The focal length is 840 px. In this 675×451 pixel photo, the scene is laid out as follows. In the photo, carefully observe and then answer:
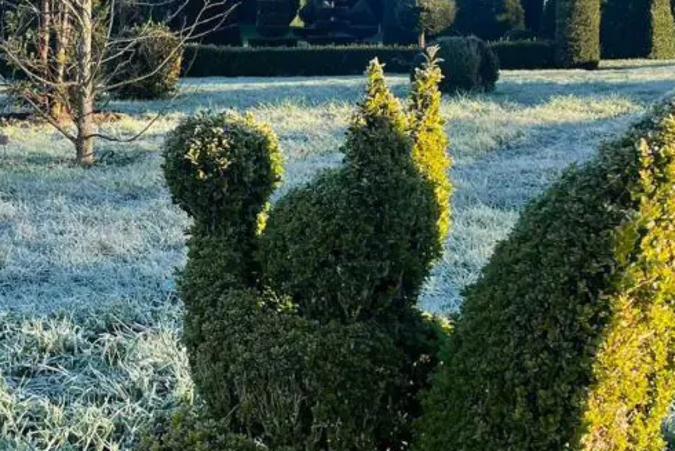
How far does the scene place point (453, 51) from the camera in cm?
1208

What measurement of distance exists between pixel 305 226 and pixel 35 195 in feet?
17.2

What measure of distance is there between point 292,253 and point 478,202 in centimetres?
467

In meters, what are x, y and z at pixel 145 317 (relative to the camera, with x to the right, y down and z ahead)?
(-0.89, 0.42, 3.83)

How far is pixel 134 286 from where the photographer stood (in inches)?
171

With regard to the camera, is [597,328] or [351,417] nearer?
[597,328]

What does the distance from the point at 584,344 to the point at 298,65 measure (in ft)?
53.6

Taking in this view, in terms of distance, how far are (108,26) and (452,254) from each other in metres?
5.87

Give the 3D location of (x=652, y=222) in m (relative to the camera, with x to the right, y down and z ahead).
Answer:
(0.51, -0.01, 1.53)

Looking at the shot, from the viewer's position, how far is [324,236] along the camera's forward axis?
1795mm

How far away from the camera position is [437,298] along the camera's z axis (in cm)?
442

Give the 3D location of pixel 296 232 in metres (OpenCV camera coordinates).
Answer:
(-0.09, 0.01, 1.85)

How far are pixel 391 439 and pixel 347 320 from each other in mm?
264

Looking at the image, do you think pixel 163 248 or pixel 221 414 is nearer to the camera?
pixel 221 414

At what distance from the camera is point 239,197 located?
198cm

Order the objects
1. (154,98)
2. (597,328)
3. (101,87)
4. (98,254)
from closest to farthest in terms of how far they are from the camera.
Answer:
(597,328)
(98,254)
(101,87)
(154,98)

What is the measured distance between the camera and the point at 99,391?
10.2 ft

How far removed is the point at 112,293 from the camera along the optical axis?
13.8ft

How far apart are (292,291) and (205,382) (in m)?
0.29

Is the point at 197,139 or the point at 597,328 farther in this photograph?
the point at 197,139

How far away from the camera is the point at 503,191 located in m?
6.77

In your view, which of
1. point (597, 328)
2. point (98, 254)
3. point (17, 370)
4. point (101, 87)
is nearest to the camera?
point (597, 328)

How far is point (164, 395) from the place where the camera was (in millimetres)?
3114
